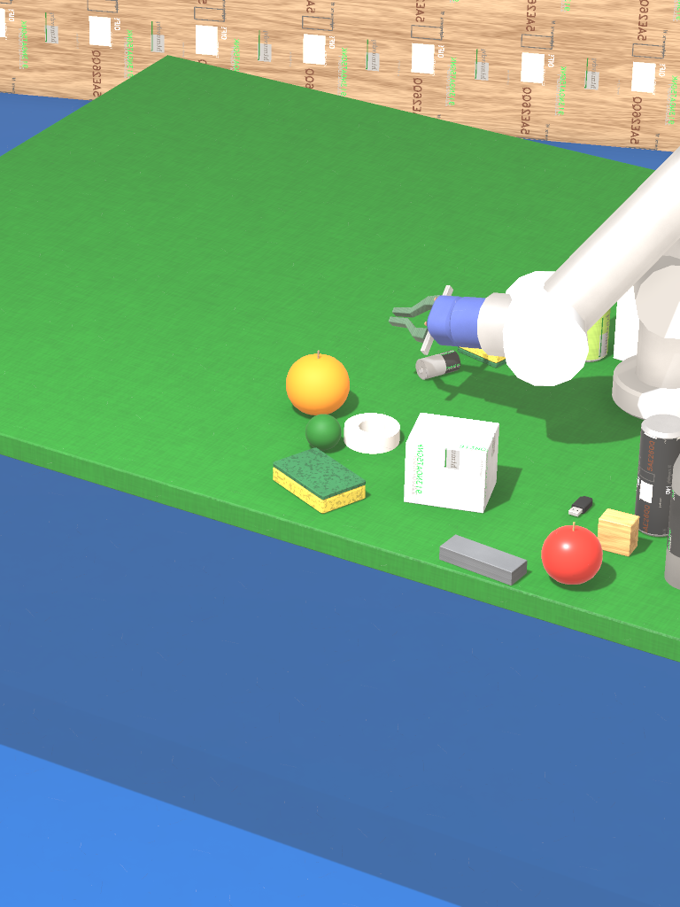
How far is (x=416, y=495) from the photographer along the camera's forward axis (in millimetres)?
3646

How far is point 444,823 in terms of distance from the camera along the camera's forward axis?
4287mm

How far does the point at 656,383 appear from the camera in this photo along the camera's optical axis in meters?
3.838

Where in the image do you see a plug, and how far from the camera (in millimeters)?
[581,506], 3637 millimeters

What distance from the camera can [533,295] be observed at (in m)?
3.684

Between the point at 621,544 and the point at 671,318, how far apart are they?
0.351 meters

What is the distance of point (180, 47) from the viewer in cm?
634.9

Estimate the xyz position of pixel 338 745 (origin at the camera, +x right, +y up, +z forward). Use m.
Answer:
(-0.002, -0.409, 4.444)

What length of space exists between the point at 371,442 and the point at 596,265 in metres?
0.339

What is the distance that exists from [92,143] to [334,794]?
99.2 cm

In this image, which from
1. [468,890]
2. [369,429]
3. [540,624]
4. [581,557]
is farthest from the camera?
[540,624]

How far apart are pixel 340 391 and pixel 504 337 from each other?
23.4 centimetres

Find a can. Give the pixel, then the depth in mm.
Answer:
(656, 472), 3554 mm

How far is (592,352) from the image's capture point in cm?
395.9

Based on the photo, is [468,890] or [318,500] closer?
[318,500]

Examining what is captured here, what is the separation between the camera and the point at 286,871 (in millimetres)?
4186

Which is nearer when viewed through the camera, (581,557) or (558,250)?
(581,557)

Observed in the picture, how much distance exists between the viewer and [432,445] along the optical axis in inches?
142.13

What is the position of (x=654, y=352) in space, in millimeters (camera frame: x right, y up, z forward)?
(379, 121, 3820)
